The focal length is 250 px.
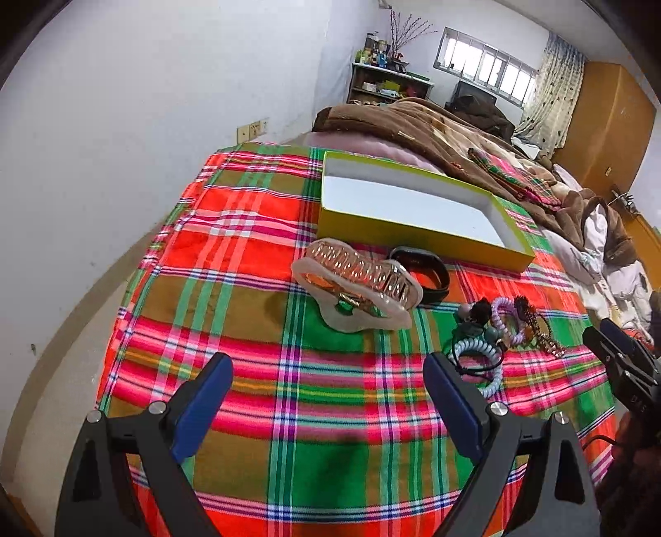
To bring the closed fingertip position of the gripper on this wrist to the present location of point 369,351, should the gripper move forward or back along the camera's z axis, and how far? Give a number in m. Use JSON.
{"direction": "forward", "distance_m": 0.044}

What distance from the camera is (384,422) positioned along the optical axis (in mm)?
140

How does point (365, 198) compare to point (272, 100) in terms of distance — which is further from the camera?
point (272, 100)

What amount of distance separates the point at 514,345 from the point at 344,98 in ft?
7.887

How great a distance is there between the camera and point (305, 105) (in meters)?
1.384

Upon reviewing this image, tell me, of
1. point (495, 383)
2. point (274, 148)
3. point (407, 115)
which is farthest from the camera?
point (407, 115)

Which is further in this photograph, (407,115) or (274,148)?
(407,115)

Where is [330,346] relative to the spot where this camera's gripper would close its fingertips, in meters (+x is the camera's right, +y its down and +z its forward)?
(0.003, 0.008, 0.042)

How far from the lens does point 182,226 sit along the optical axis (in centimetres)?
21.7

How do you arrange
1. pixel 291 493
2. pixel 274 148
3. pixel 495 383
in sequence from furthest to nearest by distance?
pixel 274 148 > pixel 495 383 > pixel 291 493

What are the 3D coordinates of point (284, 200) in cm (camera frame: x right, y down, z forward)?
(-4.7, -9.4, 27.0)

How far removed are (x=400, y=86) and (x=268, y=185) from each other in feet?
7.774

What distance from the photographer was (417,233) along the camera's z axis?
9.08 inches

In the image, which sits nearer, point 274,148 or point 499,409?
point 499,409

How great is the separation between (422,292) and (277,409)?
0.124 meters

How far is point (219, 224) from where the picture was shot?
228 mm

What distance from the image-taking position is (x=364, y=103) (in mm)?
1911

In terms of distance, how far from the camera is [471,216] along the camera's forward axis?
1.069 ft

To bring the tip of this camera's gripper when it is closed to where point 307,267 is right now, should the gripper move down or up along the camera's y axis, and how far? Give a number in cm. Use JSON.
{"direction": "up", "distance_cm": 4.6}

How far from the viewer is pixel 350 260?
16.8cm

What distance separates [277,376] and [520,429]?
137 millimetres

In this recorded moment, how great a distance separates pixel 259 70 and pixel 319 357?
1.300m

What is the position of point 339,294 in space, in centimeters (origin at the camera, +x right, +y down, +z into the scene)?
(1.0, 0.8, 19.0)

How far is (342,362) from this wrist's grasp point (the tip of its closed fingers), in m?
0.041

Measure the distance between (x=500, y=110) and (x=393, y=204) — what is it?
2647 mm

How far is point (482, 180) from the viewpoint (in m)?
0.551

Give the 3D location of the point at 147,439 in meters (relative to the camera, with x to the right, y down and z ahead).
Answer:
(-0.052, 0.046, 0.050)
